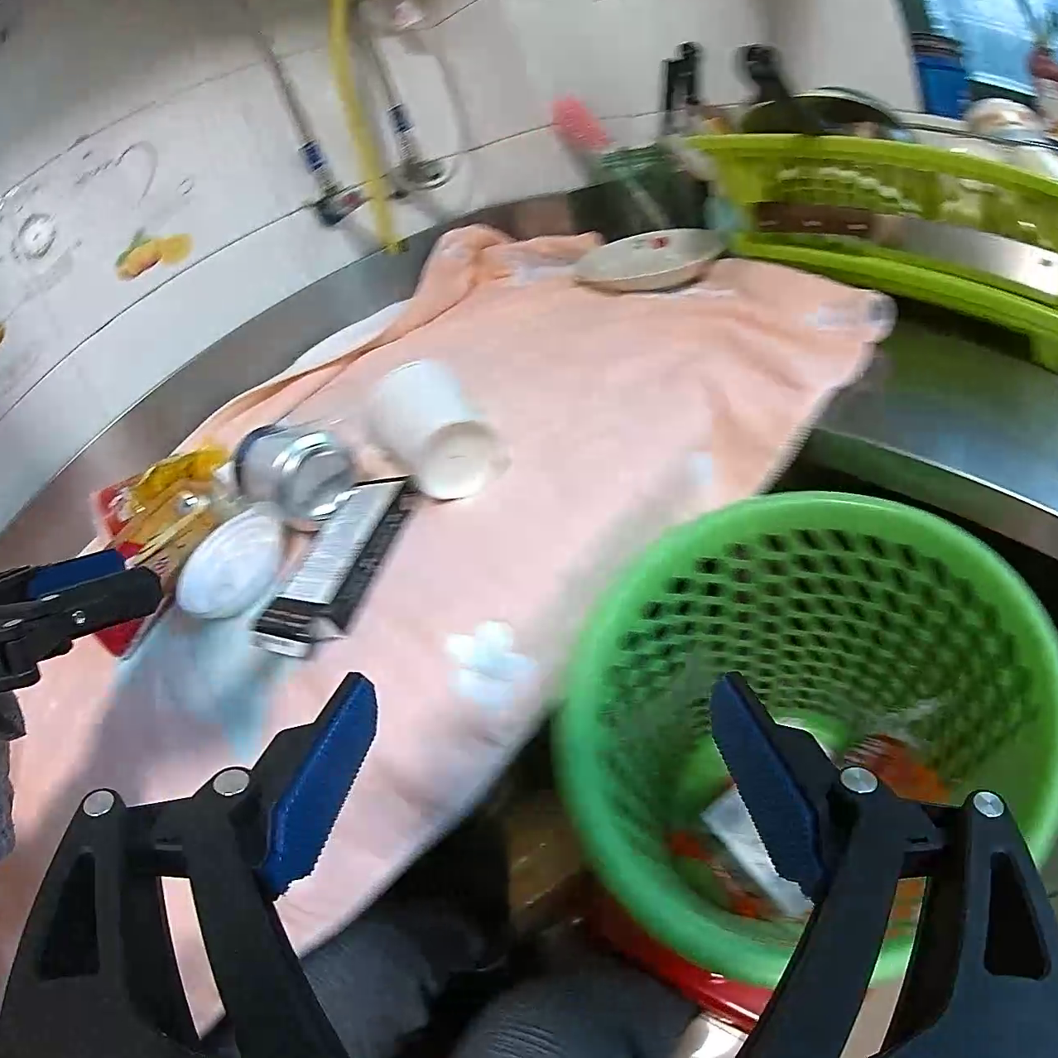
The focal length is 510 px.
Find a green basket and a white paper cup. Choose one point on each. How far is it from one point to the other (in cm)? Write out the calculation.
Green basket: pixel (850, 608), depth ≈ 30.5 cm
White paper cup: pixel (422, 416), depth ≈ 28.2 cm
Offset in the image plane ≈ 30.7 cm
Depth offset = 30.5 - 28.2 = 2.3 cm
Straight-line distance = √(offset in the image plane² + depth offset²) = √(30.7² + 2.3²) = 30.8 cm
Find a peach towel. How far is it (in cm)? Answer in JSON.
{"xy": [638, 413], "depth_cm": 32.0}
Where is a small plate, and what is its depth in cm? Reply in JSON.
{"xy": [661, 248], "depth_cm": 56.4}
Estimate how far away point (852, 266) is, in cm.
33.8
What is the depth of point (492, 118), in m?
0.56
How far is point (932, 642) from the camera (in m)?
0.26
